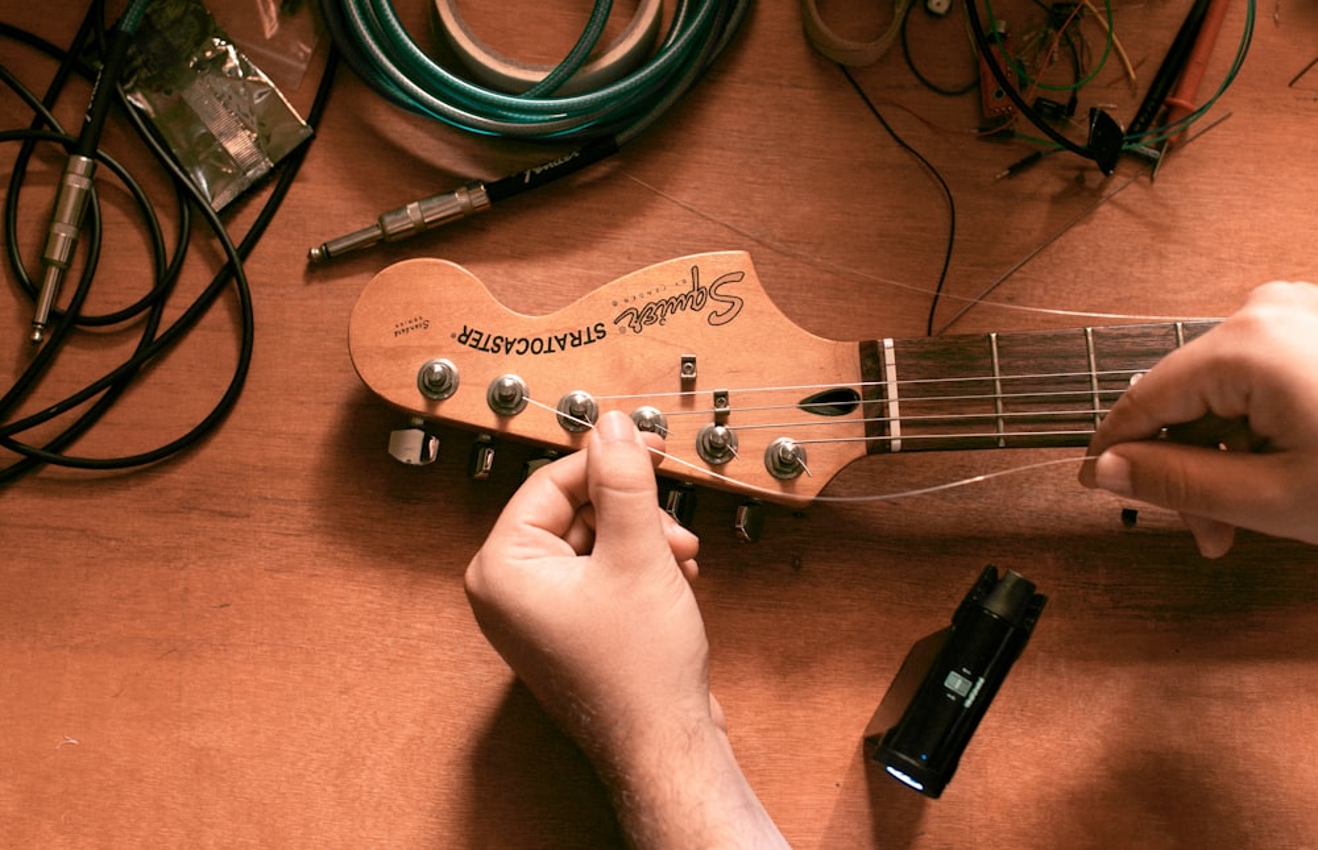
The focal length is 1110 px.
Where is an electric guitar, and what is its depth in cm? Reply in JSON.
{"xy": [730, 370], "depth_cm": 39.9}
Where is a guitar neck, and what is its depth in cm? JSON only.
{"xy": [1004, 385], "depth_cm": 40.5}
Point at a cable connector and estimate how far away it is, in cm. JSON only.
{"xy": [62, 237], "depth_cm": 41.0}
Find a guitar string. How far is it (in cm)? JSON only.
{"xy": [827, 498], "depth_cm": 41.0}
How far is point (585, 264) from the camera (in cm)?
43.6
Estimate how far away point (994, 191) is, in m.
0.446
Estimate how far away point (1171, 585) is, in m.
0.427
